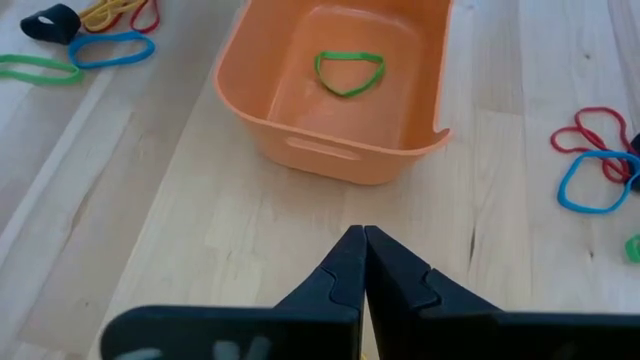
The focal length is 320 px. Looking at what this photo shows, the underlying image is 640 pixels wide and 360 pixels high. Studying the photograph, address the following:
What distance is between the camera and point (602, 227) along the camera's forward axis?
0.795 ft

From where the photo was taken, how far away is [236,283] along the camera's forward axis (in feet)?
0.72

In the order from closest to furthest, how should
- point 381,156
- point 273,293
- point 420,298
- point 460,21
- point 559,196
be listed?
point 420,298 < point 381,156 < point 273,293 < point 559,196 < point 460,21

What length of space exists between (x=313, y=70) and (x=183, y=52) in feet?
0.40

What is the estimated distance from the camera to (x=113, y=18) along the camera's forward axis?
30.6 centimetres

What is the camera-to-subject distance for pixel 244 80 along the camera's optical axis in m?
0.22

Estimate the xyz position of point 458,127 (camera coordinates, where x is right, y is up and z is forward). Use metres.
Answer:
(0.115, 0.048, 0.273)

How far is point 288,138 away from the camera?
0.20m

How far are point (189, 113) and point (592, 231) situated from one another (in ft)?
1.08

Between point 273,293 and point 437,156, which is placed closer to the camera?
point 273,293

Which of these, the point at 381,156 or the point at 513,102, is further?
the point at 513,102

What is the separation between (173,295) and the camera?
21.4 cm

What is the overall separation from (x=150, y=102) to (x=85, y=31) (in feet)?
0.36

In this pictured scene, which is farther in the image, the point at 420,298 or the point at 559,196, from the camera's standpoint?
the point at 559,196

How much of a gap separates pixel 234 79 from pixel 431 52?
0.561 feet

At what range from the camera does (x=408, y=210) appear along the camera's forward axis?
0.796 ft

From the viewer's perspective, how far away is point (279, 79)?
277 mm

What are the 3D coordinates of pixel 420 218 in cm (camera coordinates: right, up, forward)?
(7.3, -2.6, 24.1)

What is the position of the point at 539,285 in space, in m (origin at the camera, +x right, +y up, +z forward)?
(0.152, -0.071, 0.224)

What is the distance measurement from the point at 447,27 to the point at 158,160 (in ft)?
0.80

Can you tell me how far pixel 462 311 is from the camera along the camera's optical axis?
2.19 inches

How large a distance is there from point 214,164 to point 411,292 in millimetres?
218

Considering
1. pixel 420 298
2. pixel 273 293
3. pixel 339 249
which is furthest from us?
pixel 273 293
